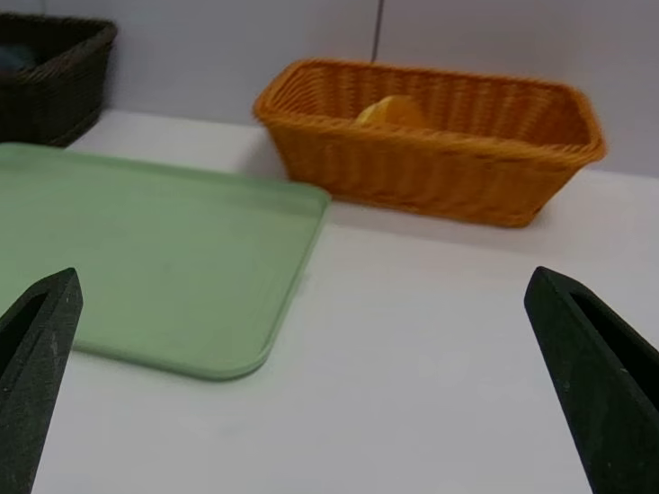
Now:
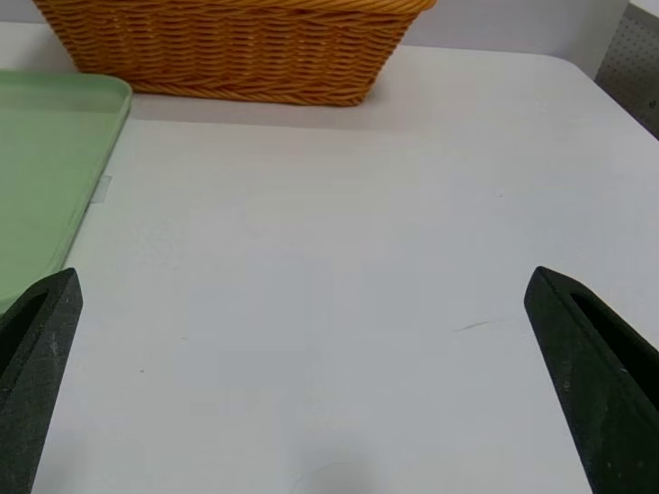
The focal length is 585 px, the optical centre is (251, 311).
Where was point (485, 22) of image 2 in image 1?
out of view
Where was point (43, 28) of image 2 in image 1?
[261, 132]
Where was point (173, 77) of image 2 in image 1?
[364, 191]
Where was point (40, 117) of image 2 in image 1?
[257, 216]
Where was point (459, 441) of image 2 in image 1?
out of view
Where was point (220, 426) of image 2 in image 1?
[378, 490]
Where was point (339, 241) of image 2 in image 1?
[489, 355]
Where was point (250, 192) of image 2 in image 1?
[419, 302]
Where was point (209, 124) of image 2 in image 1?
[391, 235]
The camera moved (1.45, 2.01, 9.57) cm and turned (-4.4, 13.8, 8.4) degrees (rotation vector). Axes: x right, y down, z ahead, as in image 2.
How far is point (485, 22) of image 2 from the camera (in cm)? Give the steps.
Same point in image 1: out of view, so can't triangulate
Estimated depth ~ 55.8 cm
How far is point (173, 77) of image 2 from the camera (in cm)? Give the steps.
Same point in image 1: (364, 191)
Lens distortion: small
Corrected for the turn = (364, 191) rotated by (4.4, -13.8, -8.4) degrees = (201, 140)
Disparity in y = 140 - 77 = 63 px
Pixels from centre = 140 - 311 = -171 px
Depth = (focal length * move down - pixels from centre * move ahead) / disparity = (585 * 2.01 - (-171) * 9.57) / 63 = (1175.85 - (-1636.47)) / 63 = 2812.32 / 63 = 44.6 cm
